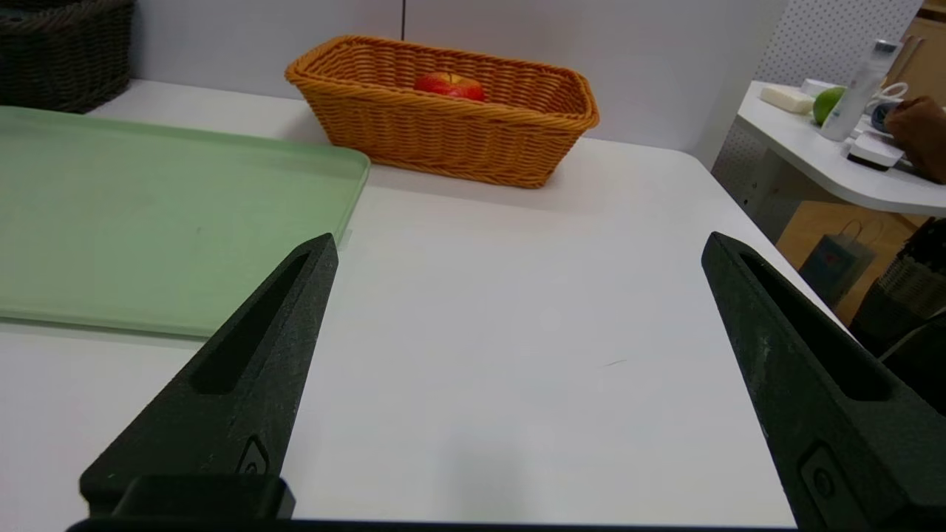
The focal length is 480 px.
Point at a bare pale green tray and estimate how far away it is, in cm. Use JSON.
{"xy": [156, 213], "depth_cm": 37.0}
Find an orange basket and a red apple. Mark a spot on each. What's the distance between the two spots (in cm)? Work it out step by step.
Orange basket: pixel (497, 141), depth ≈ 44.7 cm
Red apple: pixel (445, 80), depth ≈ 47.9 cm
Difference in the image plane ≈ 8.7 cm
Depth difference = 47.9 − 44.7 = 3.2 cm
Distance = √(difference in the image plane² + depth difference²) = √(8.7² + 3.2²) = 9.3 cm
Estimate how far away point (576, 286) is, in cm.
36.9
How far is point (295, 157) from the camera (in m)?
0.473
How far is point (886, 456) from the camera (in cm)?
6.3
